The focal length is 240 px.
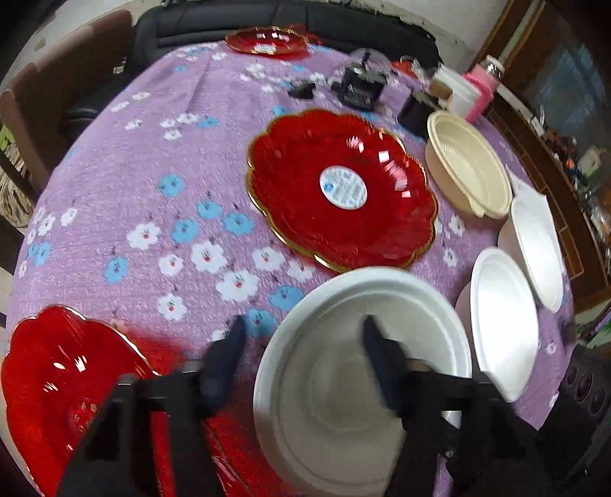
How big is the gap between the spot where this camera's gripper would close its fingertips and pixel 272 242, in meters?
0.063

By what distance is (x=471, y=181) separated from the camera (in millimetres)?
254

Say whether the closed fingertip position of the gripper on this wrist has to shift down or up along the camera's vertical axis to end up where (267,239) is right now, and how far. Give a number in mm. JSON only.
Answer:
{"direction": "up", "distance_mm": 48}

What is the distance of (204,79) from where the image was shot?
24.9 centimetres

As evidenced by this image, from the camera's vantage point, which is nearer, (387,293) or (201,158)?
(387,293)

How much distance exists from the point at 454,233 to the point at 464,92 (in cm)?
24.4

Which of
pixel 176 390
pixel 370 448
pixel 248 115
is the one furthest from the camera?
pixel 248 115

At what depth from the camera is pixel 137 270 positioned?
5.36 inches

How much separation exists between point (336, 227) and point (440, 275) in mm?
103

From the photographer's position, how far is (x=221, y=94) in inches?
9.30

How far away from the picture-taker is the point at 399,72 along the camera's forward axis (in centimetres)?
39.8

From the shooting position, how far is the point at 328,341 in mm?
131

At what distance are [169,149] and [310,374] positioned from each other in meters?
0.226

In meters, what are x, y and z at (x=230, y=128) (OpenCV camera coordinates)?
(-0.077, -0.135, 0.210)

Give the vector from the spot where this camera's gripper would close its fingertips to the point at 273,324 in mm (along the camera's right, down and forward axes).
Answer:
(-20, 7, 14)

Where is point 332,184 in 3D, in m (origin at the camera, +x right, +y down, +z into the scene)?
(0.024, -0.064, 0.197)

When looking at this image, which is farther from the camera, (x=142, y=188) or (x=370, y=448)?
(x=142, y=188)

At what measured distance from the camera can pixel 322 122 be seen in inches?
7.61

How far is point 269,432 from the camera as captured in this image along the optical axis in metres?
0.082

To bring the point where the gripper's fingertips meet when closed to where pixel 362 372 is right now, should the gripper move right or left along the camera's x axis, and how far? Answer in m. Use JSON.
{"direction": "right", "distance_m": 0.038}

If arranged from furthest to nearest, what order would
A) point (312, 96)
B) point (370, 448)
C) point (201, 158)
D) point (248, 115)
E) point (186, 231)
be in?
point (312, 96) > point (248, 115) > point (201, 158) > point (186, 231) > point (370, 448)

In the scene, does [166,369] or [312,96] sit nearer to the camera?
[166,369]

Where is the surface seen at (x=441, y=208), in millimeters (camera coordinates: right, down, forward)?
(149, -54, 221)

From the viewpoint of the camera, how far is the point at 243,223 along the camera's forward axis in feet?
0.555

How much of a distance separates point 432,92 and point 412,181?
0.592ft

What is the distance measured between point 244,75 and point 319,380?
0.389 metres

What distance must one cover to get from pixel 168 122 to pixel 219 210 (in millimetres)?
146
